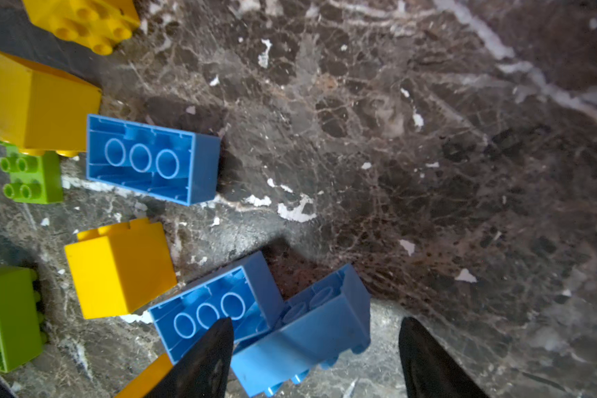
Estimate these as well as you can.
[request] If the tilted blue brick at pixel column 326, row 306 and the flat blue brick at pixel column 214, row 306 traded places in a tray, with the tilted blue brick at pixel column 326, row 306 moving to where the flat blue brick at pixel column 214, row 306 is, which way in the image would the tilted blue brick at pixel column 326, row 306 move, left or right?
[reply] left
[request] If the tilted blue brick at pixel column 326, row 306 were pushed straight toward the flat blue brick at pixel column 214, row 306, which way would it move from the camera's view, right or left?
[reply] left
